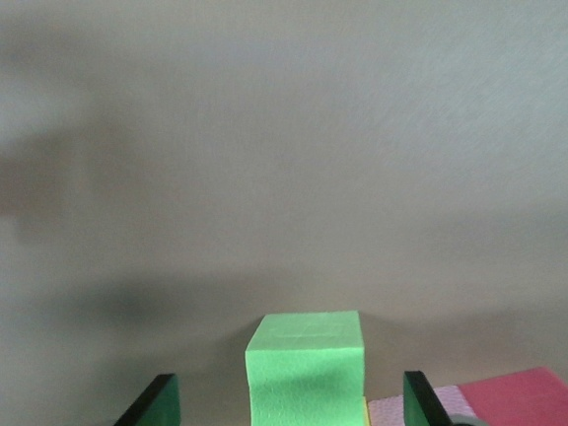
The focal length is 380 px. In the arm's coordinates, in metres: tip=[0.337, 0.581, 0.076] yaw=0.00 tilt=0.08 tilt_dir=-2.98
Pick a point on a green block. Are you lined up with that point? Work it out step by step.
Green block: pixel (303, 357)
Going straight down, the gripper lands at: (299, 352)
Offset right in the picture: about 0.001 m
Offset up in the picture: about -0.002 m
Picture right, in the arm's axes = (cos(yaw), sin(yaw)) = (cos(0.00), sin(0.00)) = (1.000, 0.000)
Picture up, in the arm's axes = (-sin(yaw), cos(yaw)) = (0.000, 1.000)
Move = offset right * picture right + offset up * picture up = 0.001 * (1.000, 0.000) + (-0.002) * (0.000, 1.000) = (0.001, -0.002) m
New position = tip + move = (0.337, 0.581) + (0.001, -0.002) = (0.338, 0.579) m
Length of the move = sqrt(0.001^2 + (-0.002)^2) = 0.002 m
Lined up (within 0.02 m)? 0.002 < 0.02, so yes
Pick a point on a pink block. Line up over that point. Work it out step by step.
Pink block: pixel (525, 404)
Going straight down, the gripper lands at: (299, 352)
Offset right in the picture: about 0.129 m
Offset up in the picture: about -0.048 m
Picture right, in the arm's axes = (cos(yaw), sin(yaw)) = (cos(0.00), sin(0.00)) = (1.000, 0.000)
Picture up, in the arm's axes = (-sin(yaw), cos(yaw)) = (0.000, 1.000)
Move = offset right * picture right + offset up * picture up = 0.129 * (1.000, 0.000) + (-0.048) * (0.000, 1.000) = (0.129, -0.048) m
New position = tip + move = (0.337, 0.581) + (0.129, -0.048) = (0.466, 0.533) m
Length of the move = sqrt(0.129^2 + (-0.048)^2) = 0.138 m
Already lined up (within 0.02 m)? 0.138 >= 0.02, so no
